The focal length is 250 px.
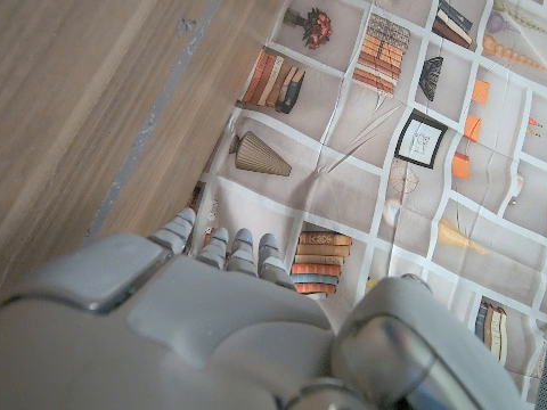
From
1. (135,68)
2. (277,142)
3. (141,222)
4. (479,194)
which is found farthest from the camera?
(479,194)

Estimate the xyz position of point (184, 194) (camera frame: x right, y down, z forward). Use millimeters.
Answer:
(-160, -17, 450)

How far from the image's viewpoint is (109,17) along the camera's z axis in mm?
152

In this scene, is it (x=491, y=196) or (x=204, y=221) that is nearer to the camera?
(x=204, y=221)

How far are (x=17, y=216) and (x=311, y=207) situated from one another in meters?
0.456

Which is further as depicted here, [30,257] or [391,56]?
[391,56]

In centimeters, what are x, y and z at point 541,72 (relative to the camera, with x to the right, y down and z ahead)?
(69.0, -31.4, 67.4)

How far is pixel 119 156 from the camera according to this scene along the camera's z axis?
0.217 meters

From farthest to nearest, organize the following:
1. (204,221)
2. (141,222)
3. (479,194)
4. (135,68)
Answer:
(479,194) > (204,221) > (141,222) > (135,68)

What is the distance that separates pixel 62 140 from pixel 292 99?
47.6 centimetres

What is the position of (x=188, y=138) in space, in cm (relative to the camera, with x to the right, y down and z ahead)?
(-12.0, -8.7, 36.0)

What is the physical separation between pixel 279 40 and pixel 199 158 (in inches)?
13.18

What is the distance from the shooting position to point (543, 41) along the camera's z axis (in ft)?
2.249

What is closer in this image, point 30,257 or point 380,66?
point 30,257

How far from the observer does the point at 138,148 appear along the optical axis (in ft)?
0.796

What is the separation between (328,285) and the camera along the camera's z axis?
523 mm

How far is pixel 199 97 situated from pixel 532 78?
2.773 ft

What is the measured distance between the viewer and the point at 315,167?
0.562 m

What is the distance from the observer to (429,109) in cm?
61.2

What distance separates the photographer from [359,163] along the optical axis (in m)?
0.577

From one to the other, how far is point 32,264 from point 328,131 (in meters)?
0.529

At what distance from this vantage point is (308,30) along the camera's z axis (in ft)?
1.975

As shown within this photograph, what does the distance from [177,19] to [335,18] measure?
1.731ft
